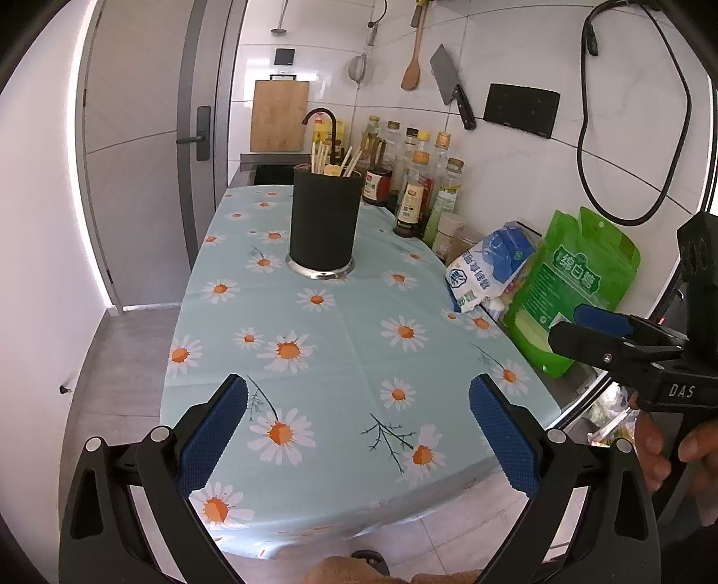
**Question:** Ranking the black cylindrical holder at x=324, y=220 and the desk at x=341, y=359 by distance from the camera, which comes out farther?
**Answer:** The black cylindrical holder

**Question:** Say the depth of the dark faucet at x=334, y=133. Roughly is fine.
**Answer:** 41 inches

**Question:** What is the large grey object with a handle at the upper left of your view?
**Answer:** Door

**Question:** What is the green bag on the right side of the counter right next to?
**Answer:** A blue and white bag

**Question:** What's the range from the camera to the cleaver at x=451, y=85? Roughly is fine.
**Answer:** 19 inches

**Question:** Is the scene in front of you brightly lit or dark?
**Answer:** Brightly lit

